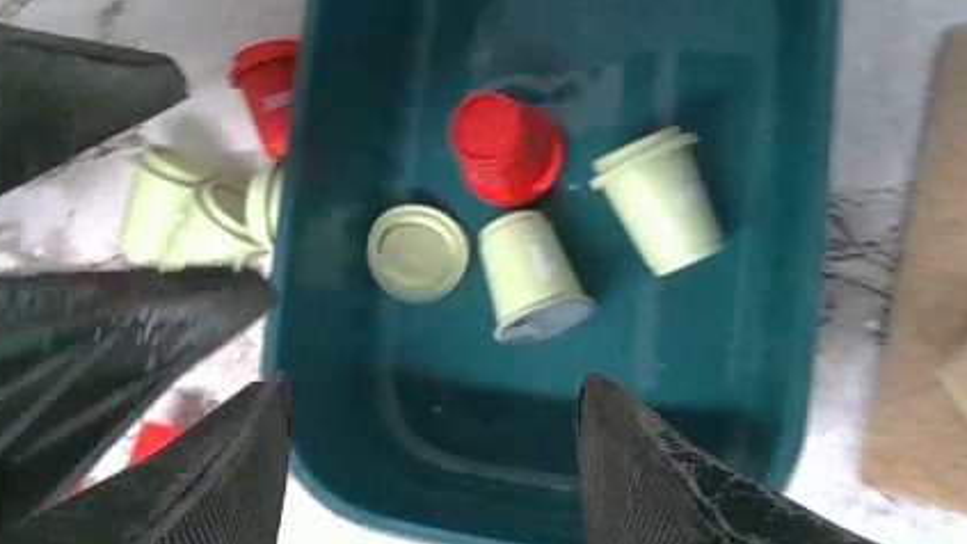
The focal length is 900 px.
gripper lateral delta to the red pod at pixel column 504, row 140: right by 2.4 centimetres
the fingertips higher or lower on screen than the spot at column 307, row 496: higher
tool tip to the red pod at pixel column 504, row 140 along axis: 14.2 centimetres
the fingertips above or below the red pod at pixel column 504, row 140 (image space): below
